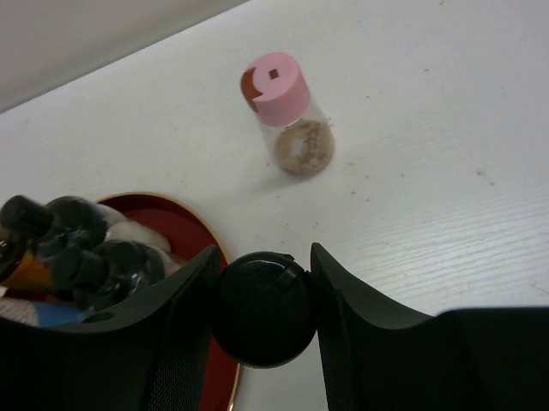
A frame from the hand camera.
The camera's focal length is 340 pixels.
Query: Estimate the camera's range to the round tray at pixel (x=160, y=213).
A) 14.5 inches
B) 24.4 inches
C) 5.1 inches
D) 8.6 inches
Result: A)
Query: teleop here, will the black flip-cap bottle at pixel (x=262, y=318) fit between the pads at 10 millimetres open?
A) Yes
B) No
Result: B)
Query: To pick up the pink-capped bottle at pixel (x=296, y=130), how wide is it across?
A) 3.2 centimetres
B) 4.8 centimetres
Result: B)
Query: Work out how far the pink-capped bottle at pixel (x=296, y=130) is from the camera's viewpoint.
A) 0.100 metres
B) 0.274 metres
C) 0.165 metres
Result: B)
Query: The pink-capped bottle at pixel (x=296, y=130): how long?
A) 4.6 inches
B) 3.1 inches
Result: A)
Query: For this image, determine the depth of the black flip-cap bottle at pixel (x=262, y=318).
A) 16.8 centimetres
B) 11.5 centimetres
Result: B)
